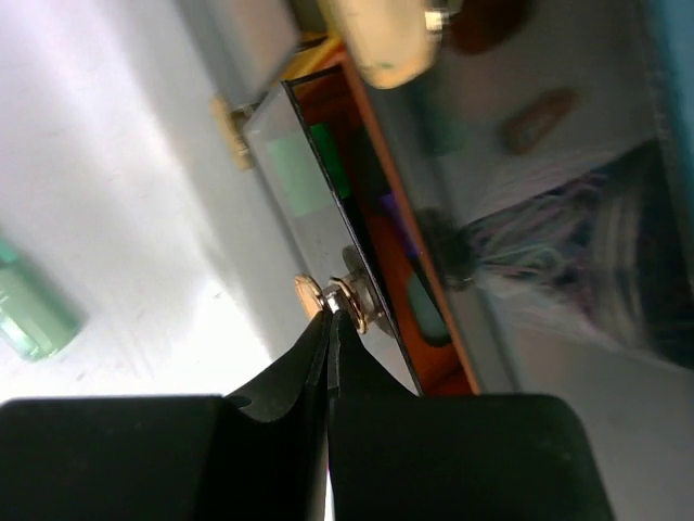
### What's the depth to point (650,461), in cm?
Roughly 10 cm

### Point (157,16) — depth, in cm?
Roughly 23 cm

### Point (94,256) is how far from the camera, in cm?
Roughly 23 cm

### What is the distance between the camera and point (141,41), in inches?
Roughly 9 in

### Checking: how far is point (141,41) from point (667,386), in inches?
Roughly 11 in

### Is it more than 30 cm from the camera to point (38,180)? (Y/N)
N

